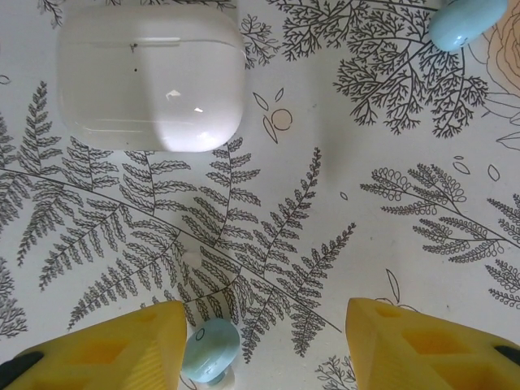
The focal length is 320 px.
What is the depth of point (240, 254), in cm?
11.2
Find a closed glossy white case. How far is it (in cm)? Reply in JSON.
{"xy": [150, 77], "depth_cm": 9.1}
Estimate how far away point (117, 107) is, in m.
0.093
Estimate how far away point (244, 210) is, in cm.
11.1
